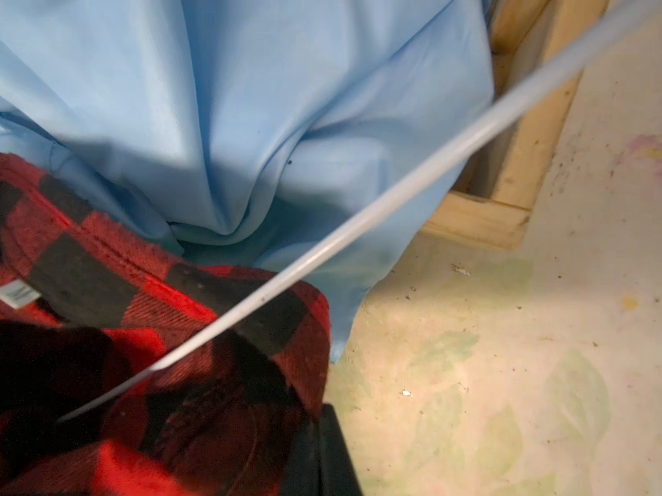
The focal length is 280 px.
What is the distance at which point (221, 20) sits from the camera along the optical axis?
120 millimetres

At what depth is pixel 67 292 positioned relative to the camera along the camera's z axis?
7.9 centimetres

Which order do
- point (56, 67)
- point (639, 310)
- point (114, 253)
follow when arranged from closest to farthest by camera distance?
point (114, 253)
point (56, 67)
point (639, 310)

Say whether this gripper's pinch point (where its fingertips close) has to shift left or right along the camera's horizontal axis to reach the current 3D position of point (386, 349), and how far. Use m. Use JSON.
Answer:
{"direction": "right", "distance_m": 0.041}

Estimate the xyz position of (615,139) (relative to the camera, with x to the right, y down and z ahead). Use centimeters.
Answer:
(14.7, -5.3, 15.8)

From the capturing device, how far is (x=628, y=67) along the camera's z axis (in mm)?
156

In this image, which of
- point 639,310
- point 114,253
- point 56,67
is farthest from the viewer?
point 639,310

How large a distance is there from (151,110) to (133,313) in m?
0.087

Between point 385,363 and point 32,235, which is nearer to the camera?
point 32,235

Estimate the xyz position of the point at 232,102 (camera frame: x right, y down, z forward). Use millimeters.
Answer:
(-44, -61, 124)

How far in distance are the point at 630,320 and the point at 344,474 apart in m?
0.184

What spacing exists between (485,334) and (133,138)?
0.692 ft

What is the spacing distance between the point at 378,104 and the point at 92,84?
0.126 meters

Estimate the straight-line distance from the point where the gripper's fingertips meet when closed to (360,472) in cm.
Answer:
12.8

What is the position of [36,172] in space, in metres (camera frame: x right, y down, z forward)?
(-0.097, -0.023, 0.085)

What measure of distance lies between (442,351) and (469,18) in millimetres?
162

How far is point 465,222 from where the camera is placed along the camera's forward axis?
0.120 metres

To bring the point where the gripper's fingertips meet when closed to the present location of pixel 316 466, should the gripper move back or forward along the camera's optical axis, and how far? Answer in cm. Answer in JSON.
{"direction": "back", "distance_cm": 2.7}

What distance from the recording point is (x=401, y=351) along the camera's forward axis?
0.178 metres

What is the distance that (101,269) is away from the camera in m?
0.079

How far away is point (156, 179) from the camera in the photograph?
0.431ft

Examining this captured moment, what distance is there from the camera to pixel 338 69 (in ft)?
0.411

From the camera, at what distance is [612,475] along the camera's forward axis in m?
0.163

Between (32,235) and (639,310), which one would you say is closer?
(32,235)

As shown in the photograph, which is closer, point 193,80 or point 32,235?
point 32,235

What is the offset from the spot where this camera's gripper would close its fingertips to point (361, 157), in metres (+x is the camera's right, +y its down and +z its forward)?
(0.019, -0.088, 0.025)
